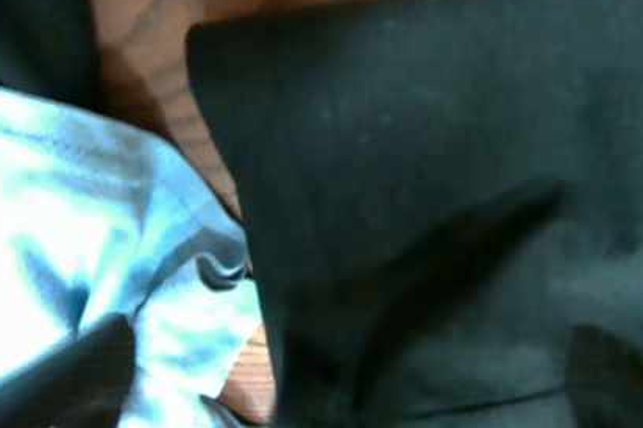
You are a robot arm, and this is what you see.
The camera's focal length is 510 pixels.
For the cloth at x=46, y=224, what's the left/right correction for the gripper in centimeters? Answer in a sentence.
The TCP must translate sideways to align with the cloth at x=46, y=224, by 7.8 cm to the left.
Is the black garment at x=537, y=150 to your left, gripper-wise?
no
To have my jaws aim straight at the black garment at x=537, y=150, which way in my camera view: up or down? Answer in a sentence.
To point right at the black garment at x=537, y=150, the image-frame shift for the gripper is up.
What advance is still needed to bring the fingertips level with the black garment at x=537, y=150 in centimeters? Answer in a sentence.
Measured along the approach axis, the fingertips are short of the black garment at x=537, y=150 by 5.2 cm.
